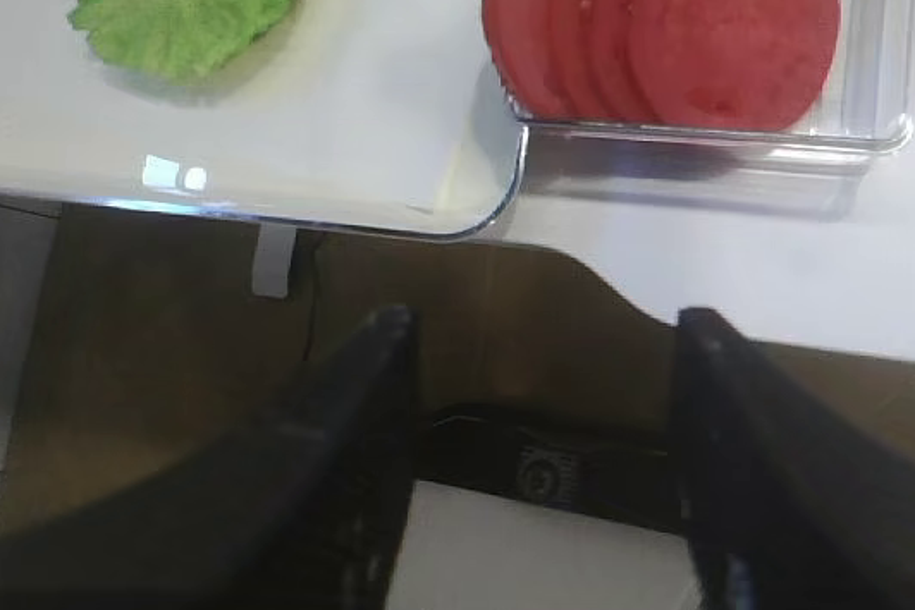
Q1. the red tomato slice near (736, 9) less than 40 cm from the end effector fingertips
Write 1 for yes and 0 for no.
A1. 1

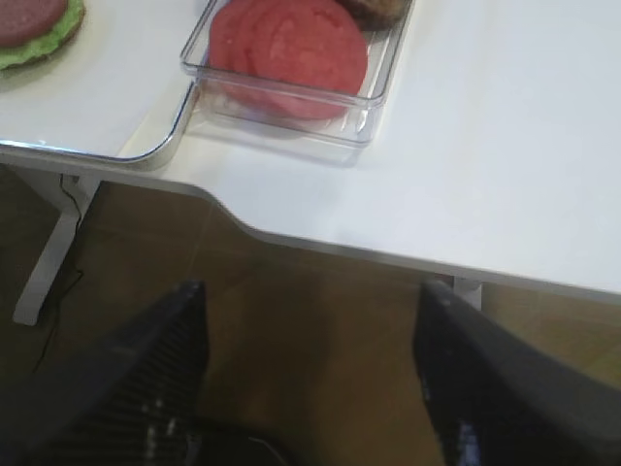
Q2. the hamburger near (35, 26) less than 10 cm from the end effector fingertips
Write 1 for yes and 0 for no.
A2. 0

